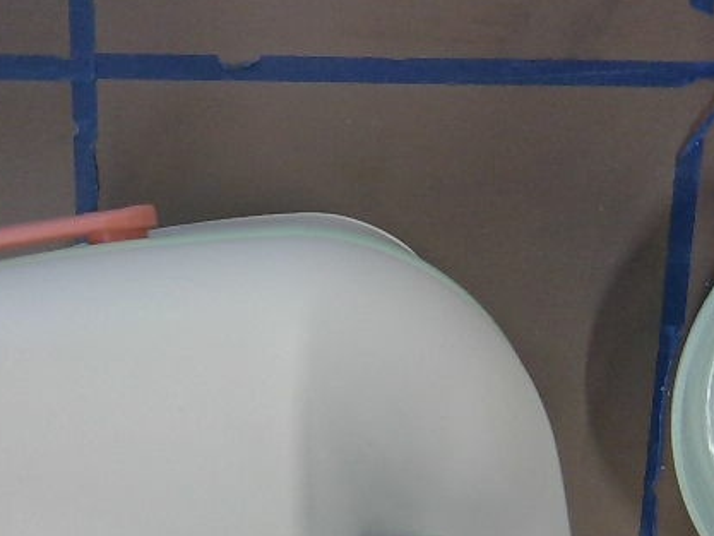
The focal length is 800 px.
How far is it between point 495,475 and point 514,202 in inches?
7.36

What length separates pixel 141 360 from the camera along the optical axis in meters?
0.15

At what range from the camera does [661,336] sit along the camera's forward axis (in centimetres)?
33.9

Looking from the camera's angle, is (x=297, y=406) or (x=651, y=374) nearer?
(x=297, y=406)

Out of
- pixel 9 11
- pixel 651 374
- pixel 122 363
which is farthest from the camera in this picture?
pixel 651 374

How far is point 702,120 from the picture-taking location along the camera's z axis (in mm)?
328

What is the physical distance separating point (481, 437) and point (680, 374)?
18.8cm

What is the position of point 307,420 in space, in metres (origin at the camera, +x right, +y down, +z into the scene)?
(-0.010, 0.030, 0.156)

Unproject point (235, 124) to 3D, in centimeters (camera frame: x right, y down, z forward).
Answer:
(-4.9, -5.8, 32.6)

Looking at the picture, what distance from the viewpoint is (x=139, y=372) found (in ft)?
0.51

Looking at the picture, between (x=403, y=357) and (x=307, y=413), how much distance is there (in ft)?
0.07

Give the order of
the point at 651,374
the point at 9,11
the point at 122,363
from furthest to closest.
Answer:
the point at 651,374, the point at 9,11, the point at 122,363

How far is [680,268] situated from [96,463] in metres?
0.26

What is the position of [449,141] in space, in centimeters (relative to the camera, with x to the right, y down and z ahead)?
(3.7, -5.1, 32.8)

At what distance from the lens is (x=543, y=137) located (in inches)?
12.91

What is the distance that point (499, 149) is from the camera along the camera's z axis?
1.077 ft

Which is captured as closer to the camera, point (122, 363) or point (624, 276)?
point (122, 363)

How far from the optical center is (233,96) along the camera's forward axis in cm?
32.4

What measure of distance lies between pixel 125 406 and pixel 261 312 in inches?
1.28

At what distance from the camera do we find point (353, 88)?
32.5 centimetres

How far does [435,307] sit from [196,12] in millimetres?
206

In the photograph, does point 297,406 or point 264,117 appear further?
point 264,117

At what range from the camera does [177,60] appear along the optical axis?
32.3 centimetres
